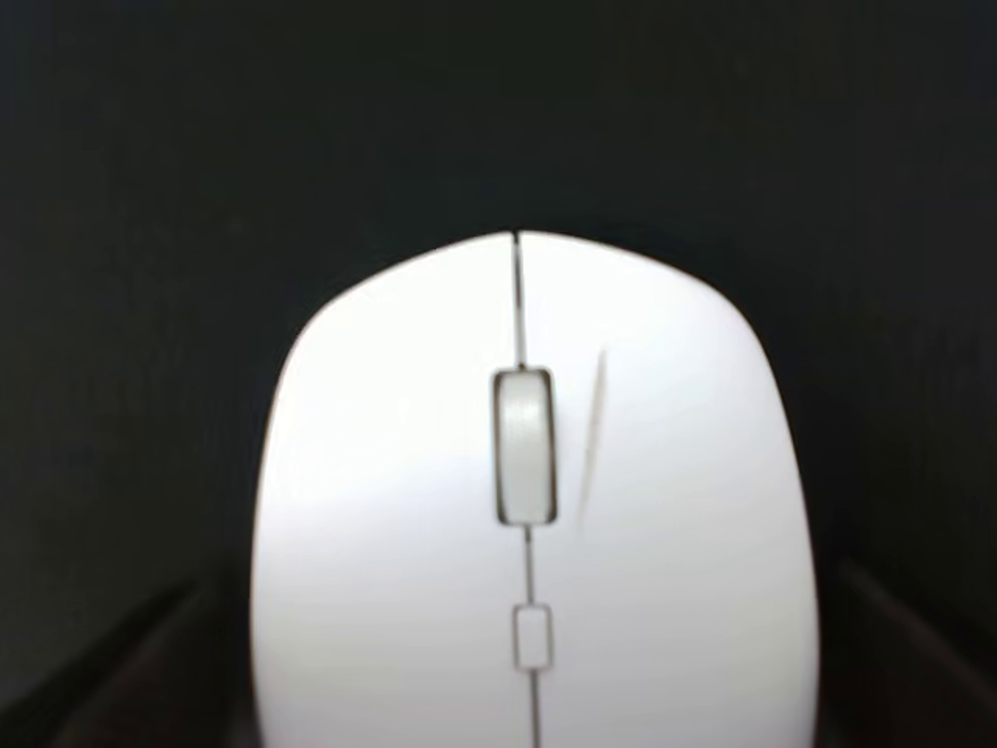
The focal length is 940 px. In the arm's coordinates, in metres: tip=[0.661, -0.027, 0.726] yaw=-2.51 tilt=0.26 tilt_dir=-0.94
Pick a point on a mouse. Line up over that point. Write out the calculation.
Mouse: pixel (530, 497)
Spot straight below the gripper: (532, 621)
Gap right in the image: about -0.001 m
Gap up in the image: about 0.022 m
Image right, in the arm's axes = (cos(yaw), sin(yaw)) = (cos(-2.51), sin(-2.51)) = (-0.807, -0.590)
Image up, in the arm's axes = (-sin(yaw), cos(yaw)) = (0.590, -0.807)
Move = gap right * image right + gap up * image up = -0.001 * (-0.807, -0.590) + 0.022 * (0.590, -0.807) = (0.014, -0.017) m
Goal = tip + move = (0.661, -0.027) + (0.014, -0.017) = (0.675, -0.044) m
Length of the move = sqrt(0.014^2 + (-0.017)^2) = 0.022 m
Lined up before the move (within 0.02 m)? 0.022 >= 0.02, so no
